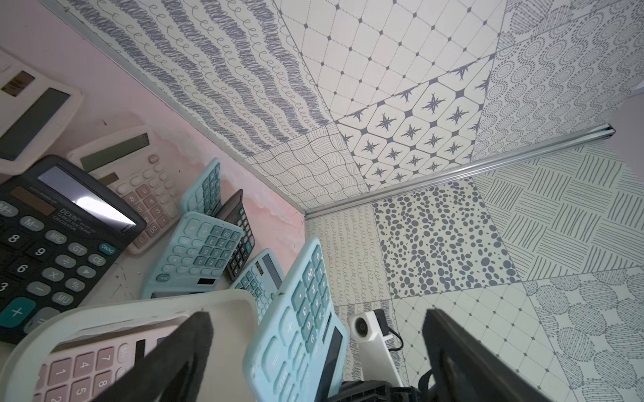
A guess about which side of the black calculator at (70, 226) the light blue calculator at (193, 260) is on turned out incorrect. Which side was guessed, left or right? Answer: left
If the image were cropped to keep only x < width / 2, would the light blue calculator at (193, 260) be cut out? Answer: no
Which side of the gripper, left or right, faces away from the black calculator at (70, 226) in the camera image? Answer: right
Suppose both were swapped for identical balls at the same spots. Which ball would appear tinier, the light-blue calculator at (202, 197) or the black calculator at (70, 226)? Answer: the light-blue calculator
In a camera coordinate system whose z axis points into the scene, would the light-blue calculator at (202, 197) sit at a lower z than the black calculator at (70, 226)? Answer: no
